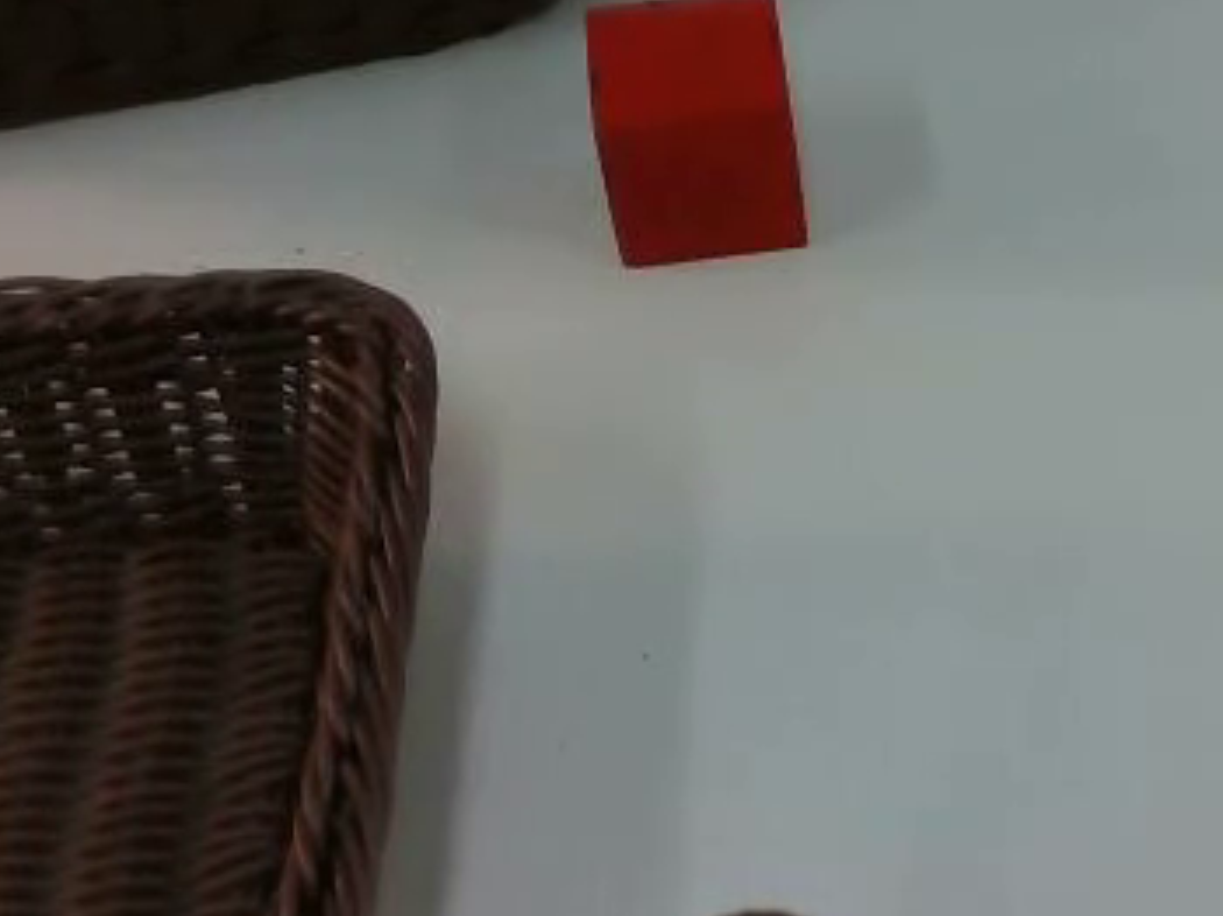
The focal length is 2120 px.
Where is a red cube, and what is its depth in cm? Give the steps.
Pixel: (686, 75)
Edges: (679, 1), (711, 258)
Apparent size = sqrt((711 - 679)^2 + (258 - 1)^2) = 259 px
Physical size: about 6.6 cm
Depth = focal length * physical size / apparent size = 2120 * 6.6 / 259 = 54.0 cm
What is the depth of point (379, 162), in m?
0.59
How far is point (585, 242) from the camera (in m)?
0.56
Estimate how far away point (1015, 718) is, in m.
0.46
